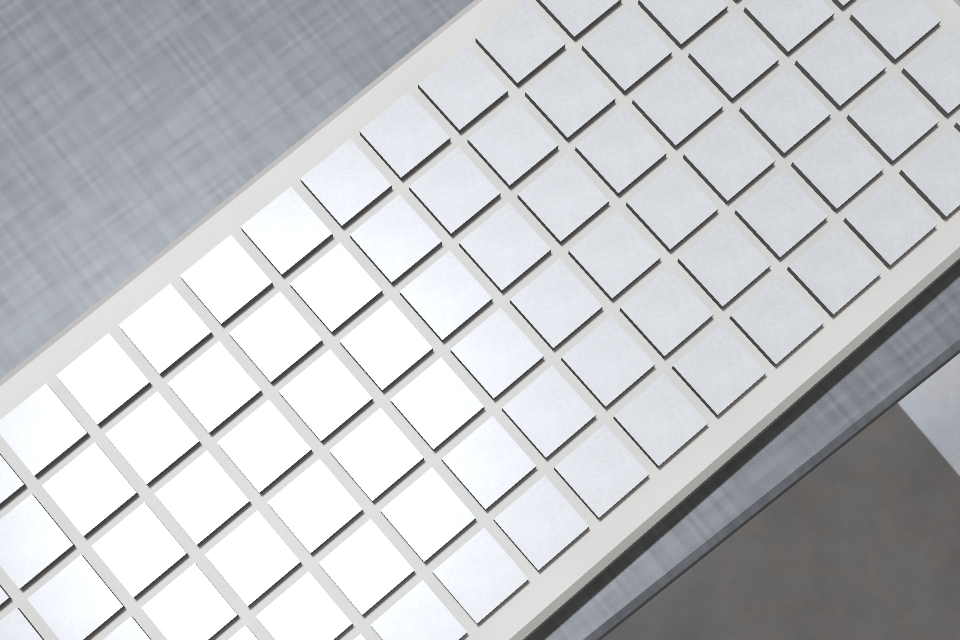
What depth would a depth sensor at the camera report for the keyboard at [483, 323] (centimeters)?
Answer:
47.3
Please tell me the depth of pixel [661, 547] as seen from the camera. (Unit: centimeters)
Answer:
47.7
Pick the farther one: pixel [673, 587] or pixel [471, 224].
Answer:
pixel [673, 587]
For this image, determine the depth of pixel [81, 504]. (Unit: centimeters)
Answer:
46.2
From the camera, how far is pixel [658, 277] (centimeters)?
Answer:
47.5
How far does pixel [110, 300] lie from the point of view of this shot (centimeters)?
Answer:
47.7
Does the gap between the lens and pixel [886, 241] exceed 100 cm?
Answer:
no
